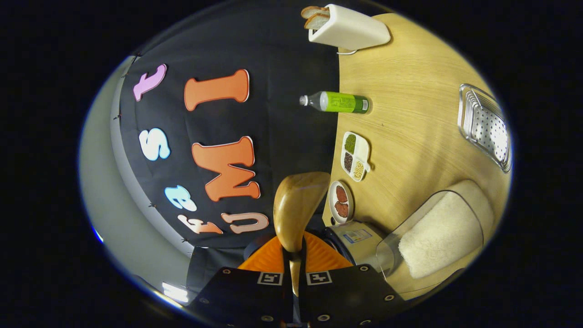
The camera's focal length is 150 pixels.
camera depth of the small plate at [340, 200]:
62 cm
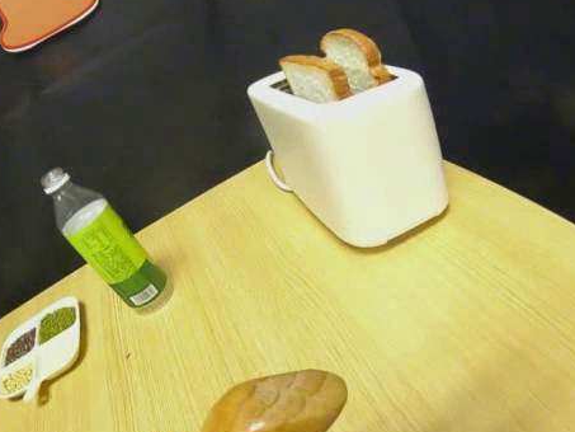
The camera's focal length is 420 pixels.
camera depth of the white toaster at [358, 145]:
32 cm
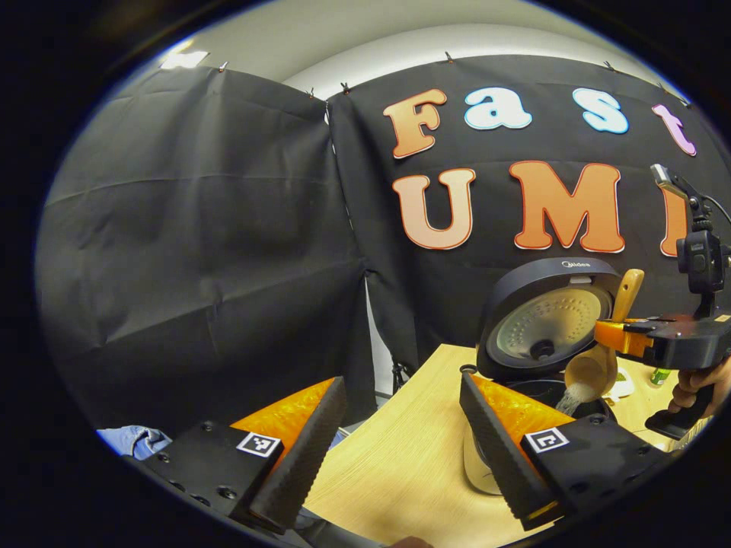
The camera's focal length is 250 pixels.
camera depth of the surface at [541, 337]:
29 cm
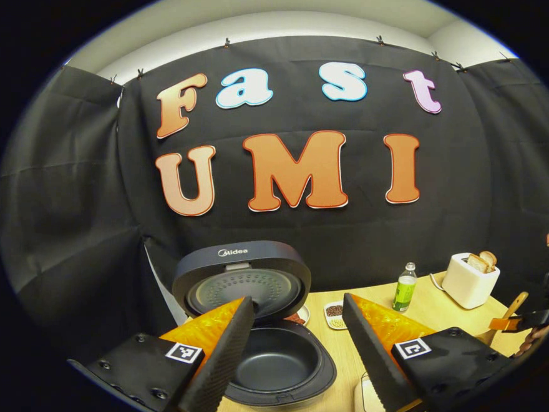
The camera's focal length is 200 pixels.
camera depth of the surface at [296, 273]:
27 cm
